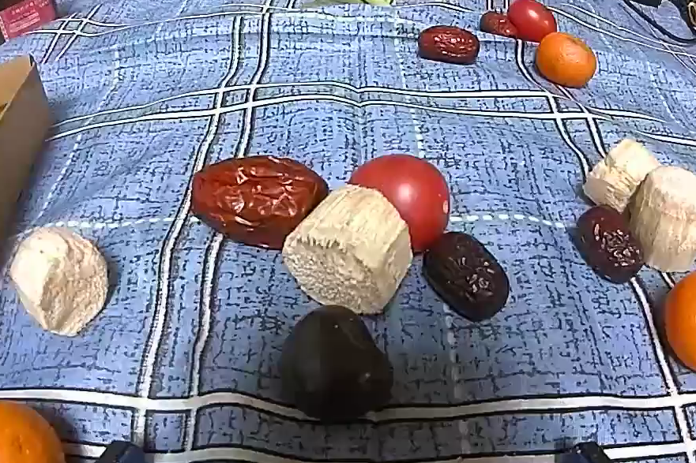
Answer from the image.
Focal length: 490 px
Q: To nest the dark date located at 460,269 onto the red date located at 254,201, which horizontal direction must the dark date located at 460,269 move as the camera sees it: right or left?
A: left
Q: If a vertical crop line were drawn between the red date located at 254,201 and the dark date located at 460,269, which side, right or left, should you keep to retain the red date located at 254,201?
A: left
